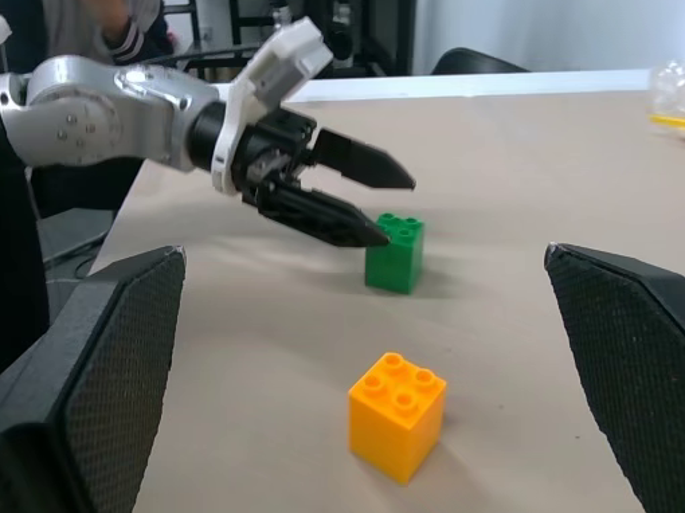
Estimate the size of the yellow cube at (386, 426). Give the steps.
True span ≈ 4.8 cm
Endpoints: (364, 460), (425, 368)
Apparent span = √((425 - 364)² + (460 - 368)²) = 110 px
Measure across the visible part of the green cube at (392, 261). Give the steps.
True span ≈ 4.7 cm
Endpoints: (387, 290), (402, 217)
Apparent span = √((402 - 387)² + (290 - 217)²) = 75 px
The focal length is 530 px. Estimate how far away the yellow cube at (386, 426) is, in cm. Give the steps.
Distance from the camera = focal length · true span / apparent span = 530 · 4.8 / 110 = 23.1 cm
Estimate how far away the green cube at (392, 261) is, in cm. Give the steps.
Distance from the camera = focal length · true span / apparent span = 530 · 4.7 / 75 = 33.2 cm
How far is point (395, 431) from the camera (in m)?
0.211
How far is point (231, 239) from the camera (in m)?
0.392
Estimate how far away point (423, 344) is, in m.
0.295
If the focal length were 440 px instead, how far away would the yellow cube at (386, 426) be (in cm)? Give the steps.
Distance from the camera = focal length · true span / apparent span = 440 · 4.8 / 110 = 19.2 cm
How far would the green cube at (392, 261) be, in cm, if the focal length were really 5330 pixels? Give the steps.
Distance from the camera = focal length · true span / apparent span = 5330 · 4.7 / 75 = 334.0 cm
